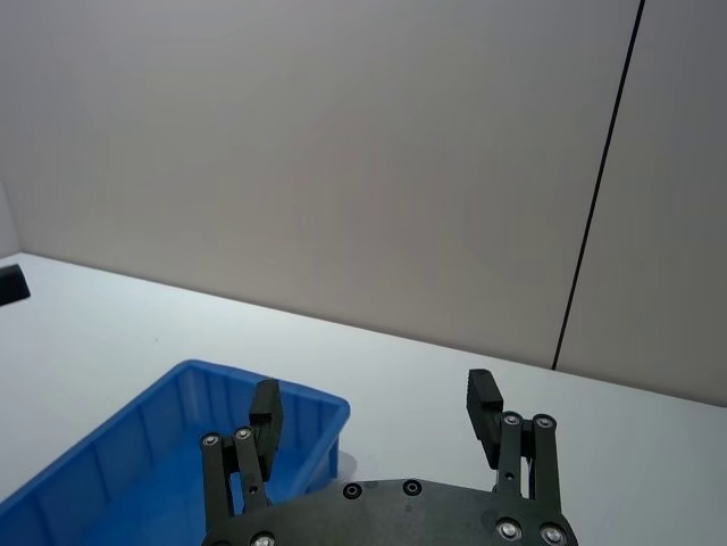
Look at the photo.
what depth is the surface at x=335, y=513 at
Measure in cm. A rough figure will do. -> around 10 centimetres
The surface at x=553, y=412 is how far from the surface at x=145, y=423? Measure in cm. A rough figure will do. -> around 42 centimetres
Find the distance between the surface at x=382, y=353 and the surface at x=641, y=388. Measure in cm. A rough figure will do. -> around 32 centimetres
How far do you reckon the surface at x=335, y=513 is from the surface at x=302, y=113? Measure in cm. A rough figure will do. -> around 54 centimetres
